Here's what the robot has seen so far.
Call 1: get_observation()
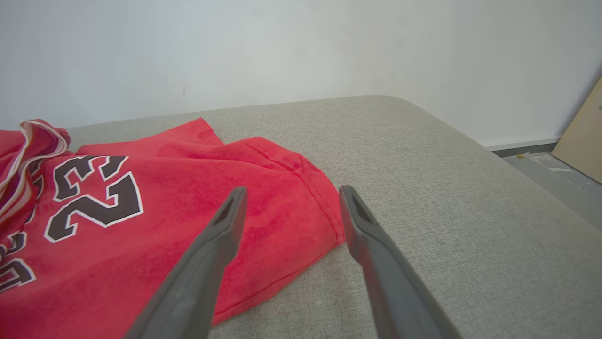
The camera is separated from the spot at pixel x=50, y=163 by 0.214 metres.
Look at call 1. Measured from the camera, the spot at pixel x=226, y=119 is 0.352 metres away.
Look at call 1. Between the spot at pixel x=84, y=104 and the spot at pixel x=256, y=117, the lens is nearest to the spot at pixel x=256, y=117.
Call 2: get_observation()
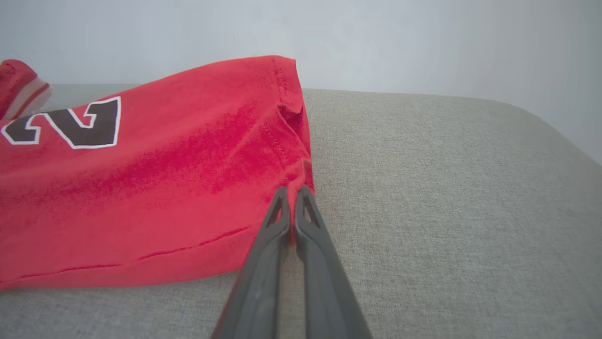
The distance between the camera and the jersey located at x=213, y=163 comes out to 0.163 metres.
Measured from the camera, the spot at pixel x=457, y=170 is 0.197 metres away.
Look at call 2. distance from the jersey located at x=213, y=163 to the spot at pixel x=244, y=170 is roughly 0.025 metres
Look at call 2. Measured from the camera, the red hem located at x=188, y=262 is 0.129 metres away.
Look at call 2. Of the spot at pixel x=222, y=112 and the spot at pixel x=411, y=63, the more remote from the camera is the spot at pixel x=411, y=63.
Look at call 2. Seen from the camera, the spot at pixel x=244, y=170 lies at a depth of 0.158 metres.
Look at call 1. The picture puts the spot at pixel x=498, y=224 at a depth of 0.190 metres.
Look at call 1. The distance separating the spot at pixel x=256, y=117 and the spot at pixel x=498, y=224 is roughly 0.328 metres.
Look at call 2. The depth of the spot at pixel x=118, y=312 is 0.117 metres.
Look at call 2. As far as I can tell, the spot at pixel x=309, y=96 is 0.305 metres from the camera.
